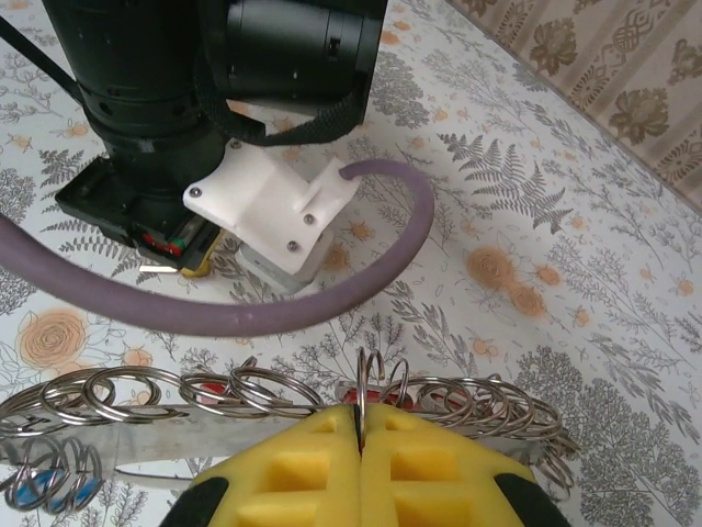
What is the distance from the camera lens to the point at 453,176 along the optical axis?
0.430 metres

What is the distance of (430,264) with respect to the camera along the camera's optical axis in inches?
14.60

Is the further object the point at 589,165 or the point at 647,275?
the point at 589,165

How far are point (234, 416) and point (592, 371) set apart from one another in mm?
331

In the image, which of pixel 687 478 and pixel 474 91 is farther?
pixel 474 91

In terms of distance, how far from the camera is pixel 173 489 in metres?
0.254

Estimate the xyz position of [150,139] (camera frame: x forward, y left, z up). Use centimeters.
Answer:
(18.4, 8.8, 5.3)

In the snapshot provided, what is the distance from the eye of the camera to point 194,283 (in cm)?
32.2

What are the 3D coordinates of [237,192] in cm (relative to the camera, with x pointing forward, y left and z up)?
(21.4, 5.8, 3.5)

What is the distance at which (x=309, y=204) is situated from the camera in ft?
0.731

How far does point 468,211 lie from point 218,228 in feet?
0.812

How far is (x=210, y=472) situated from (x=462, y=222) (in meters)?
0.365

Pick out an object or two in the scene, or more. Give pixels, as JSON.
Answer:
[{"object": "purple cable", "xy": [330, 298]}, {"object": "flat grey keyring", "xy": [133, 432]}]

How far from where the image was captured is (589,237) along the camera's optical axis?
0.423 metres

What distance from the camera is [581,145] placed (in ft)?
1.625

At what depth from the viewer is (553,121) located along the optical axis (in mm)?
508

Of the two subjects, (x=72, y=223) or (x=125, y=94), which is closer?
(x=125, y=94)

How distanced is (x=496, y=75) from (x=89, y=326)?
51.7 centimetres
